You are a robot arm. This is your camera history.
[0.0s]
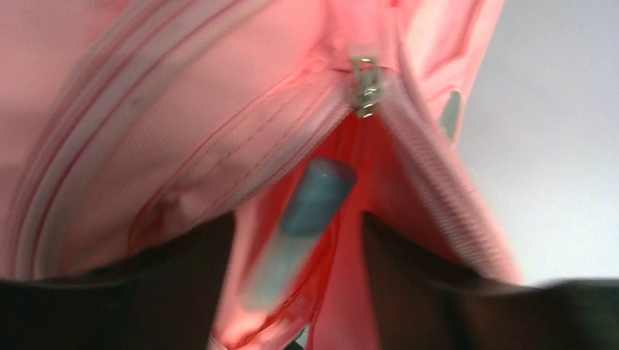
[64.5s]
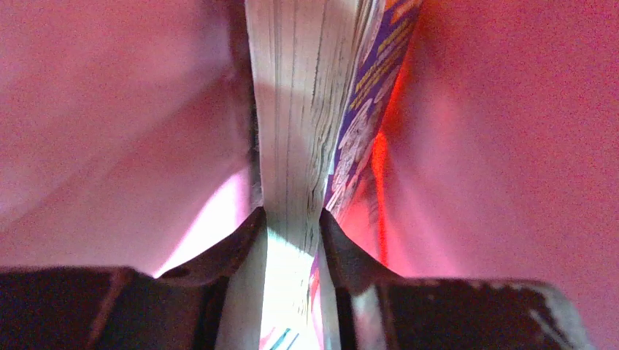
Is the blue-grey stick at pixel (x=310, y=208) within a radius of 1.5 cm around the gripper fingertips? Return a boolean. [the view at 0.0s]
false

